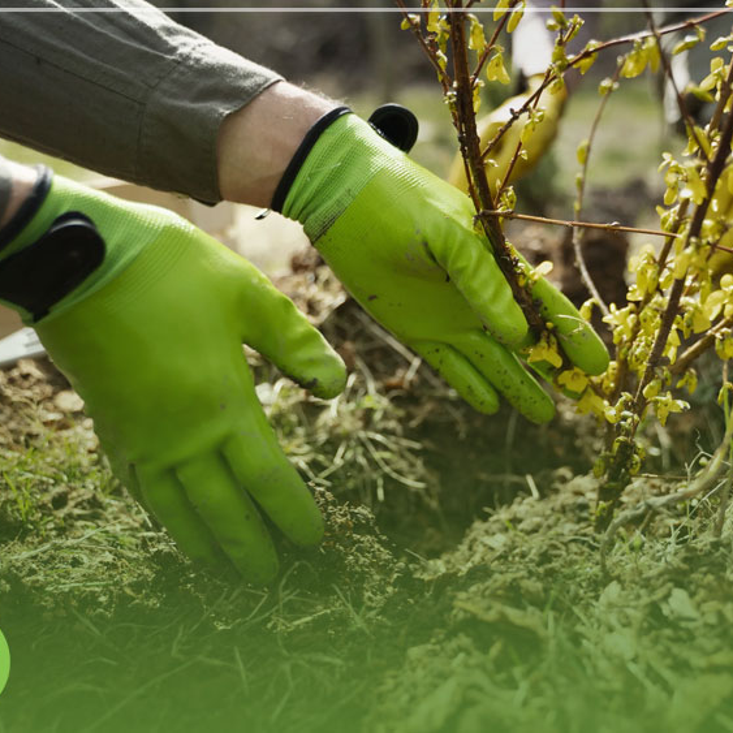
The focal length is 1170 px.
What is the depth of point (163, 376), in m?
0.629
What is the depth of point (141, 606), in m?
0.635
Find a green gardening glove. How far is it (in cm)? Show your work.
Position in the image: (165, 362)
Opposite edges: (41, 182), (298, 542)
Size in pixels = √((298 − 41)² + (542 − 182)²) = 442 px
True size ≈ 24.1 cm
Distance = focal length × true size / size in pixels = 1170 × 24.1 / 442 = 63.8 cm
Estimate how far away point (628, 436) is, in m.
0.647
